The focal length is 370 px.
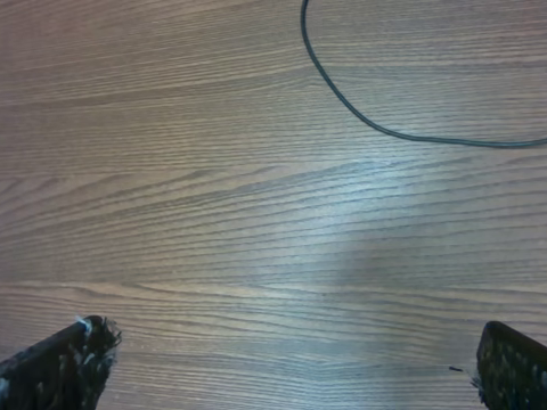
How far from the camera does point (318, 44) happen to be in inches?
14.71

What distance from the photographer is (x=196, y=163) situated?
39.9 centimetres

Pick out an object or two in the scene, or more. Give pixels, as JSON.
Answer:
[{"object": "thin black cord", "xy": [398, 134]}]

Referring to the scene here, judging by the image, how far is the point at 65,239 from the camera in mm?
434

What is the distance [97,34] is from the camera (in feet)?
1.449

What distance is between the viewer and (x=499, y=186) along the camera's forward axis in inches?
12.67

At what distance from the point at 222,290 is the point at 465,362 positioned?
0.240 meters

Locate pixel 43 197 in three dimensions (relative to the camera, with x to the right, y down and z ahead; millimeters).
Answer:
(-264, -9, 445)

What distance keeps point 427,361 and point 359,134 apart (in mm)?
222

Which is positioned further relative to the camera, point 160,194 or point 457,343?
point 160,194

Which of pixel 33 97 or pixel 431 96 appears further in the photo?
pixel 33 97

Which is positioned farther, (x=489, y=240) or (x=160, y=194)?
(x=160, y=194)

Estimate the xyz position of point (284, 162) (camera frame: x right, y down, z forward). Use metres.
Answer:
(0.012, -0.043, 0.375)

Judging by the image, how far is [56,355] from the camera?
7.6 cm

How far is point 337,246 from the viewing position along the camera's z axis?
356mm

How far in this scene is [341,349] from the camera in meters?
0.349

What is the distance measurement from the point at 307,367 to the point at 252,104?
27.0cm

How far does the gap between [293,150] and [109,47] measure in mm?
251
